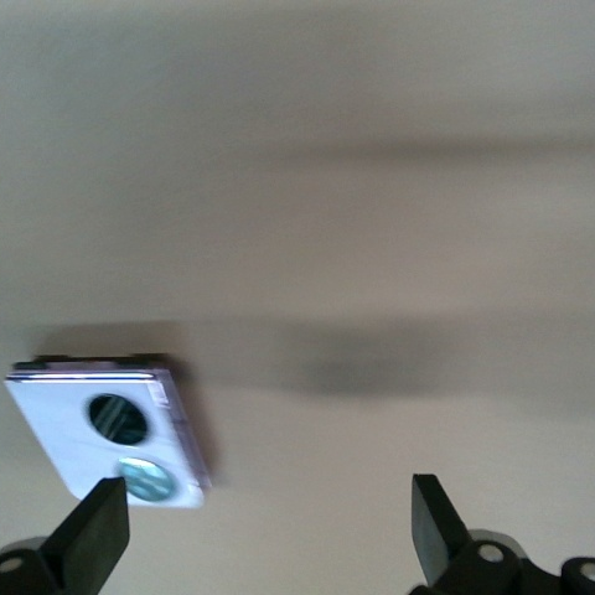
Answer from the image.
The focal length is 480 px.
Operator question: is the lavender flip phone located at [107, 428] to the gripper's left in this view?
A: Yes
B: No
Answer:
A
Along the direction of approach, how far does the lavender flip phone located at [107, 428] lie ahead of the tips?
A: 6.0 cm
B: 12.5 cm
C: 8.6 cm
D: 18.1 cm
Answer:
A
